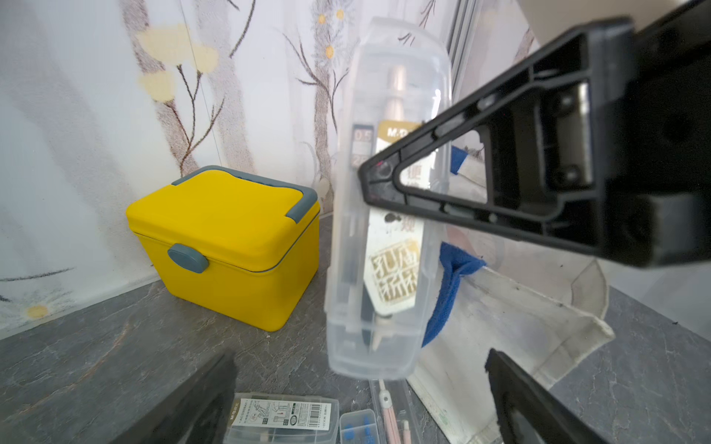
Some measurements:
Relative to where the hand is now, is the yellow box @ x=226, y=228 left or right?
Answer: Left.
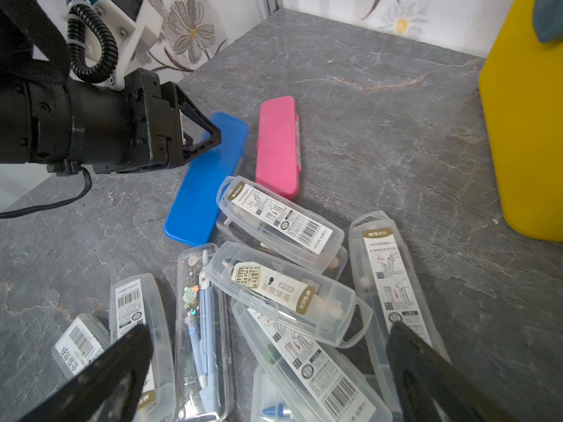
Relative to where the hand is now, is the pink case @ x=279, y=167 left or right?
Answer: Right.
